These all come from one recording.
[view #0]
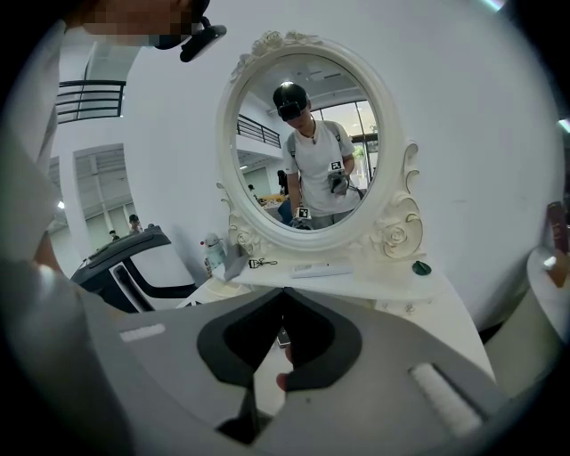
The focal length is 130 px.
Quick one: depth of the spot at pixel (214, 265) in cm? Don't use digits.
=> fifty-five centimetres
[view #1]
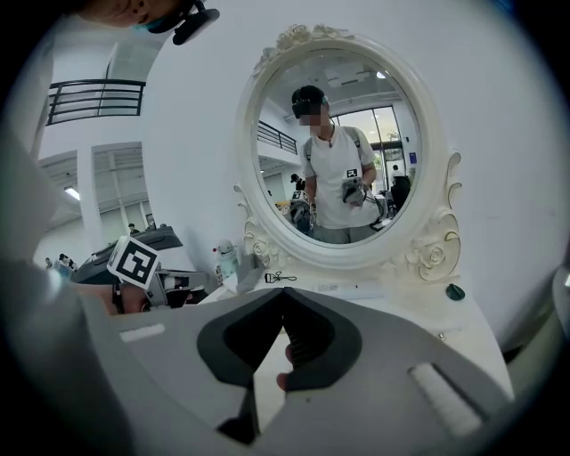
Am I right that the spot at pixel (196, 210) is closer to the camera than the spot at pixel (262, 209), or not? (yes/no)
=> no
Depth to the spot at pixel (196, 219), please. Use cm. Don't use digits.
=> sixty-eight centimetres
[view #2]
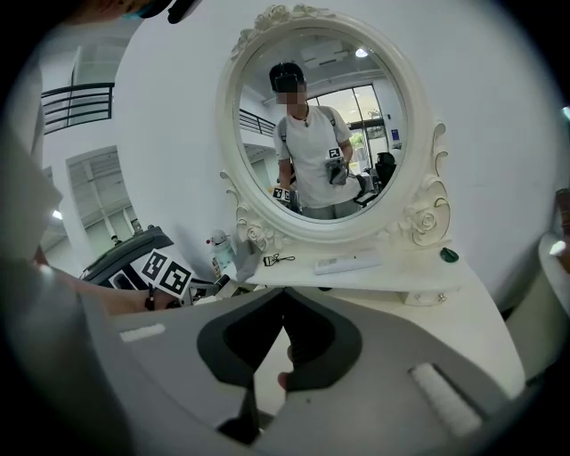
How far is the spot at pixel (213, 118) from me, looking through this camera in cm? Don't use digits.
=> thirty-three centimetres
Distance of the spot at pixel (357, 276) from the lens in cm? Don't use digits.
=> twenty-nine centimetres
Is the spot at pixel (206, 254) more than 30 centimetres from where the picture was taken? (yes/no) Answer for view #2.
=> yes
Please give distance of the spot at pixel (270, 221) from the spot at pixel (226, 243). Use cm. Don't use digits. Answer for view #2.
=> twenty-two centimetres
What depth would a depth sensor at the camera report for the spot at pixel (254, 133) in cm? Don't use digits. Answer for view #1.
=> thirty-eight centimetres
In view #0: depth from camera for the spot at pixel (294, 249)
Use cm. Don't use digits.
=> forty-four centimetres
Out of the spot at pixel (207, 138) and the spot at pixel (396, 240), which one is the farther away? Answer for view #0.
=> the spot at pixel (207, 138)
